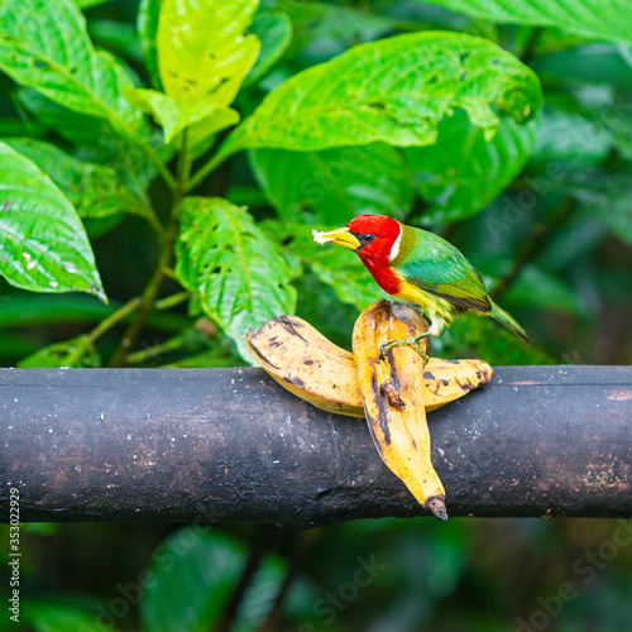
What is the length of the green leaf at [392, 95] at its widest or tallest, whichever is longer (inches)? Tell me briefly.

Looks like 8.8 in.

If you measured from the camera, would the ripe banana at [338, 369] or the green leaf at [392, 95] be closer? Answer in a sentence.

I'd say the ripe banana.

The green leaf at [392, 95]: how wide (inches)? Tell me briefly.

Approximately 3.0 in.

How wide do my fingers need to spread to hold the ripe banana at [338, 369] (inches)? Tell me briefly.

1.5 in

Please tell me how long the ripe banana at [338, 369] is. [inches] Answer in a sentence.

It's about 5.7 in long.

